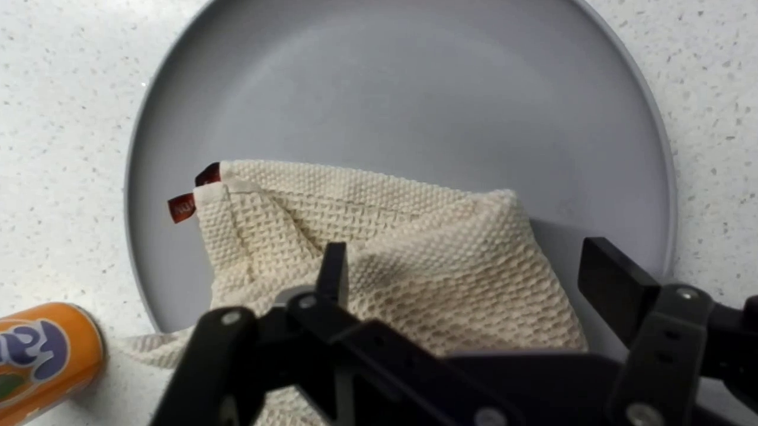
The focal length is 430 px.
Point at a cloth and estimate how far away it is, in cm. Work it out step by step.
Pixel: (356, 202)
Edge pixels: (202, 236), (559, 284)
Size in pixels = sqrt((559 - 202)^2 + (284 - 236)^2) = 360 px
Real size ≈ 15.9 cm
Distance = focal length * real size / size in pixels = 430 * 15.9 / 360 = 19.0 cm
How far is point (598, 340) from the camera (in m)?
0.204
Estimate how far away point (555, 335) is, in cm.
17.6
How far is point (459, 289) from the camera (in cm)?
18.0
